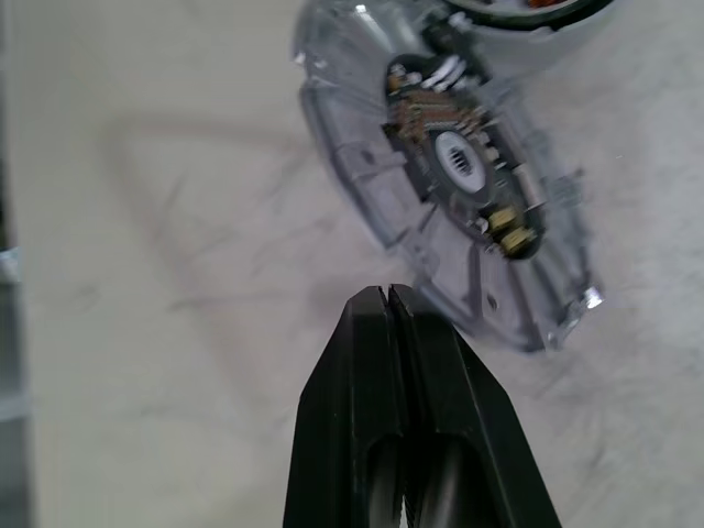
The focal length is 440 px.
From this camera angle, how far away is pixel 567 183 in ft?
0.537

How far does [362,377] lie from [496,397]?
0.021 meters

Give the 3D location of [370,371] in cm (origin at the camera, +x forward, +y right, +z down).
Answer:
(6.7, 0.4, 1.7)

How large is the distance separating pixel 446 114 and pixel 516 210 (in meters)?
0.039

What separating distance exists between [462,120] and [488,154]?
0.047ft

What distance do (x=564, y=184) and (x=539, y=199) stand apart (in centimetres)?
2.2

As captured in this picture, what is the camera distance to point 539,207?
14.7cm

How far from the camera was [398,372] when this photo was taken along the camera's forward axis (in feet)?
0.228

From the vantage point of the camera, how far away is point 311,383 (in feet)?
0.222

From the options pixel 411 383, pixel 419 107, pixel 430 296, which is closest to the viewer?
pixel 411 383

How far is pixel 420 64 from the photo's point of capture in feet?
0.474

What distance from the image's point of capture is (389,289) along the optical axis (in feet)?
0.296

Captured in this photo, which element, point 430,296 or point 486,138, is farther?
point 486,138

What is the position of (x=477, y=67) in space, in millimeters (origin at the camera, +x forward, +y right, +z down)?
(148, 45, -68)

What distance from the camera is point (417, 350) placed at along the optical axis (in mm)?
70

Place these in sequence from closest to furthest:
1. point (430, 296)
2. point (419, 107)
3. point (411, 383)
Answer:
point (411, 383) < point (430, 296) < point (419, 107)

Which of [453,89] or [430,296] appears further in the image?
[453,89]

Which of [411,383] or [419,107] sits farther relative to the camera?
[419,107]

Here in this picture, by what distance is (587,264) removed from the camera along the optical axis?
0.153 metres

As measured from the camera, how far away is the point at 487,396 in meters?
0.066

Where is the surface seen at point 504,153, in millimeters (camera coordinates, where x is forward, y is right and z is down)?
(148, 54, -38)
